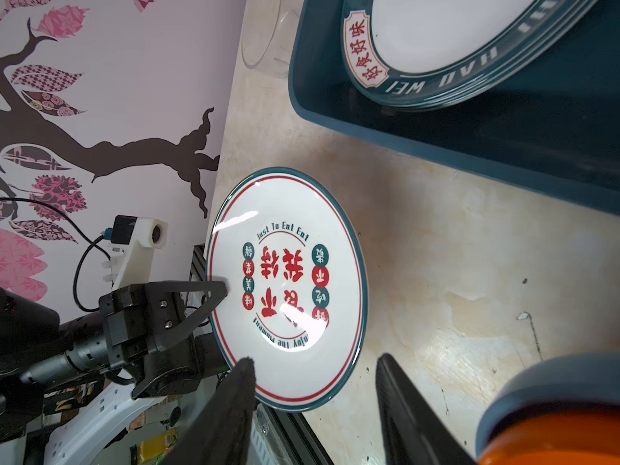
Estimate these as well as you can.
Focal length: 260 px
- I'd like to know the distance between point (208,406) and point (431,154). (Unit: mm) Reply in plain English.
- Best guess: 142 mm.
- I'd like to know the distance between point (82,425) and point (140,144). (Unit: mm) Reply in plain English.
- Best guess: 468 mm.
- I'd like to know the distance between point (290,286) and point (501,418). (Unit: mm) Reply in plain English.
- Best guess: 175 mm.
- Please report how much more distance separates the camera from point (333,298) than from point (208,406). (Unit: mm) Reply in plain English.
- Estimated 135 mm.
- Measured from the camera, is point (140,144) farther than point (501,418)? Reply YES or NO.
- YES.
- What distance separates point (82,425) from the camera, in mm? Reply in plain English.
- About 407 mm from the camera.
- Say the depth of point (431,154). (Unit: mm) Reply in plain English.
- Close to 140 mm.
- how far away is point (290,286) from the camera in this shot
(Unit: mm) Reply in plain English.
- Somewhere near 246 mm.
